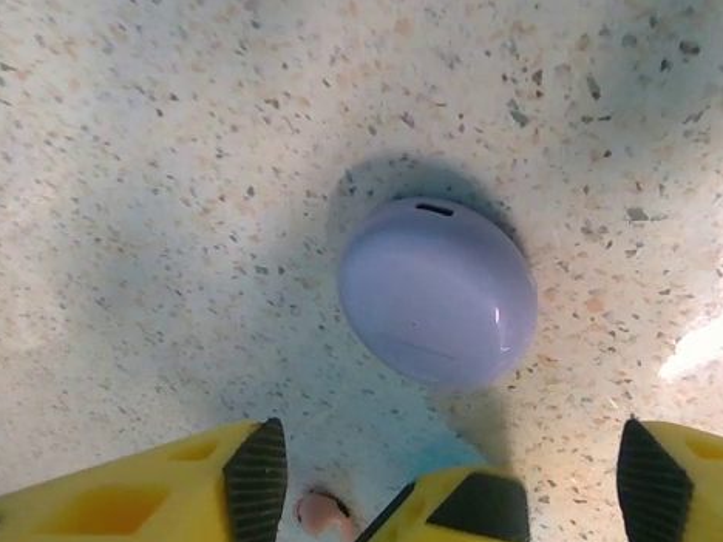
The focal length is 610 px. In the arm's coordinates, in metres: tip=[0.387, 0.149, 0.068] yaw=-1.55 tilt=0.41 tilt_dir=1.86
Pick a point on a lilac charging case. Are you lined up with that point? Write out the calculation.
Lilac charging case: pixel (436, 286)
Spot straight below the gripper: (534, 278)
Gap right in the picture ≈ -0.019 m
Gap up in the picture ≈ -0.001 m
Picture right, in the arm's axes = (cos(yaw), sin(yaw)) = (cos(-1.55), sin(-1.55)) = (0.021, -1.000)
Picture up, in the arm's axes = (-sin(yaw), cos(yaw)) = (1.000, 0.021)
Move = gap right · picture right + gap up · picture up = -0.019 · (0.021, -1.000) + (-0.001) · (1.000, 0.021) = (-0.001, 0.019) m
Goal = tip + move = (0.387, 0.149) + (-0.001, 0.019) = (0.386, 0.168) m
Length of the move = √((-0.001)² + 0.019²) = 0.019 m
Lined up (within 0.02 m)? 0.019 < 0.02, so yes
